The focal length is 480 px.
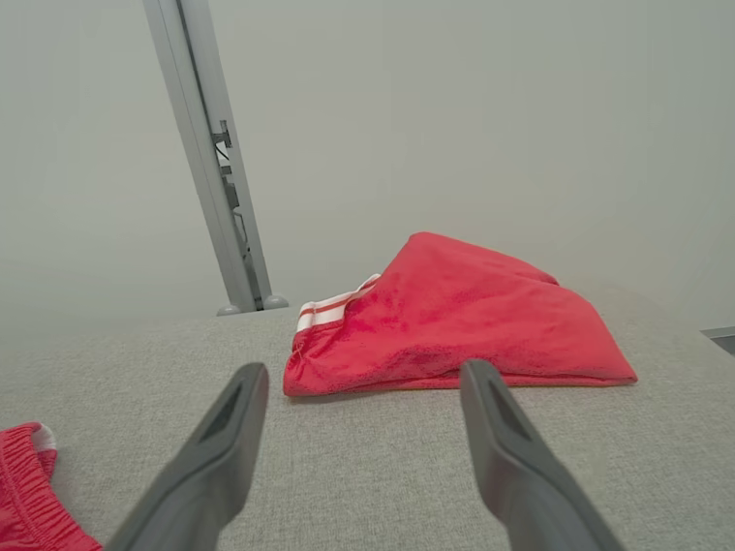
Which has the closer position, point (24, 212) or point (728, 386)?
point (728, 386)

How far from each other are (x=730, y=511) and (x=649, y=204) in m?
0.629

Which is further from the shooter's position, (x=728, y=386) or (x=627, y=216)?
(x=627, y=216)

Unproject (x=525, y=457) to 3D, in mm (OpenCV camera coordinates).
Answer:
(25, 29, 76)

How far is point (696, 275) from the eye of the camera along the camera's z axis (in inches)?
31.61

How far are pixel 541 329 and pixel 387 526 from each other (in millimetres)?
169

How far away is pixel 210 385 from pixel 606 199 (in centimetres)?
64.7

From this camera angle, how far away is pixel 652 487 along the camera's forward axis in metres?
0.229

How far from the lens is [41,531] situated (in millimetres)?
216

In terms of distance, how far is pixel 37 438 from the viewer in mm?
267

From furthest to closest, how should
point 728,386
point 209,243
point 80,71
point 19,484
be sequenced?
point 209,243 → point 80,71 → point 728,386 → point 19,484

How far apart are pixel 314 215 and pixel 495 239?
28.1 centimetres

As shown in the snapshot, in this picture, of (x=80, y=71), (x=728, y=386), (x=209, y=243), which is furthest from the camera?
(x=209, y=243)

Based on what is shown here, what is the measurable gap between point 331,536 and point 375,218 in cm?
54.4

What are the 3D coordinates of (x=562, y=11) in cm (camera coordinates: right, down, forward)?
(24.9, -33.8, 62.0)

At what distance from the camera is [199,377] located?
0.349 meters

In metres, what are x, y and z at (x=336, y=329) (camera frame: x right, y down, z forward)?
(-0.023, 0.039, 0.344)

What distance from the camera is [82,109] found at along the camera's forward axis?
608 millimetres

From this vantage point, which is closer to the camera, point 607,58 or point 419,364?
point 419,364

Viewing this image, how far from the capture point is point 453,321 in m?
0.330

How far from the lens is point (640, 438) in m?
0.259

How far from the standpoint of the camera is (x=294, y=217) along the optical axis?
2.332ft

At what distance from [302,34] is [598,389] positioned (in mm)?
541
